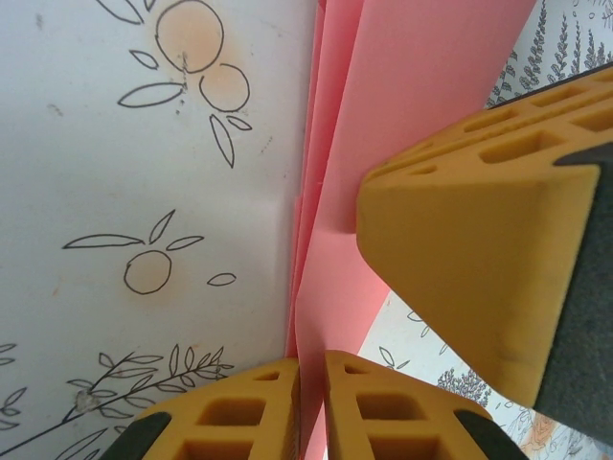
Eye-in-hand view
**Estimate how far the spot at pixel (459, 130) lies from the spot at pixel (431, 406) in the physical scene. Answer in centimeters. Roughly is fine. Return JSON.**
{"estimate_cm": 6}

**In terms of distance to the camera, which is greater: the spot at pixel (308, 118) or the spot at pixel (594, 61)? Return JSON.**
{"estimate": "spot at pixel (594, 61)"}

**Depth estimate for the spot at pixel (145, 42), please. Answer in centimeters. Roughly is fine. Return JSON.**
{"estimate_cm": 6}

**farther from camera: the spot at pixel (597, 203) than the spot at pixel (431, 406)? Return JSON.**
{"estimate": false}

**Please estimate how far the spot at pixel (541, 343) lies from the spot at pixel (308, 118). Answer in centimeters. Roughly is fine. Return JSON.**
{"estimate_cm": 6}

